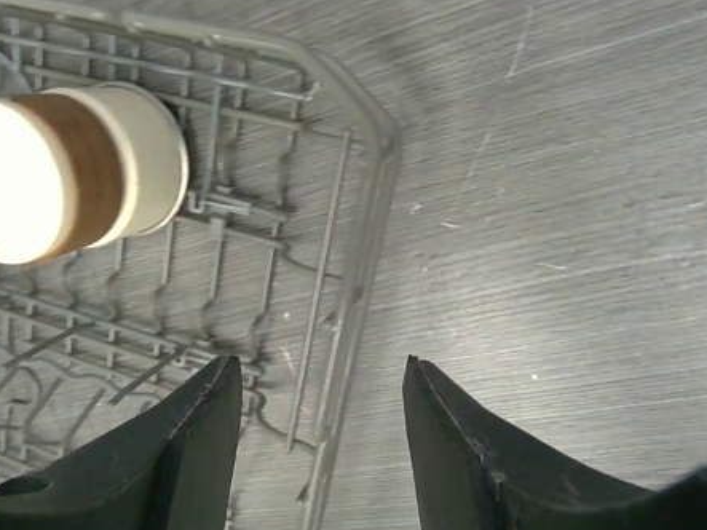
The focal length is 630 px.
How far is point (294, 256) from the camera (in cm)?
31.4
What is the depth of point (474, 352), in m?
0.299
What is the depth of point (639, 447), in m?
0.288
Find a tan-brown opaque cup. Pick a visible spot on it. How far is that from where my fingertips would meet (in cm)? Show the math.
Where the fingertips would meet: at (320, 373), depth ≈ 14.9 cm
Tan-brown opaque cup: at (48, 174), depth ≈ 23.6 cm
Forward = object depth - fingertip depth = 23.6 - 14.9 = 8.7 cm
Right of the fingertips ≈ -10.4 cm
Down from the fingertips ≈ -6.4 cm
Total distance = sqrt(forward^2 + right^2 + down^2) = sqrt(8.7^2 + (-10.4)^2 + (-6.4)^2) = 15.0 cm
